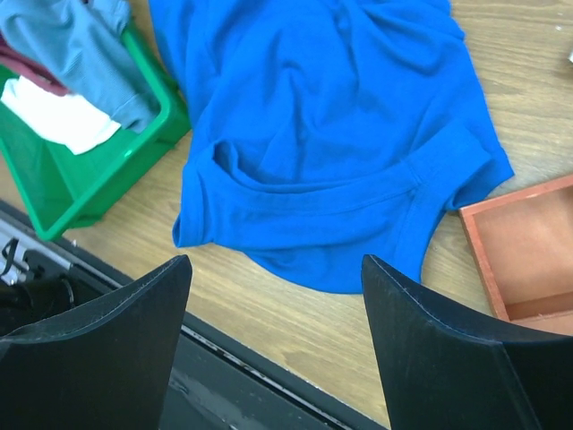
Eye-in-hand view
Which vertical edge of the frame is not the closest one to the maroon cloth seen at (21, 64), right or left?
1: left
2: right

2

Swinging the camera to the right, is the maroon cloth seen at (21, 64) lost from view later or earlier than the middle of the current shot?
1: earlier
2: later

1

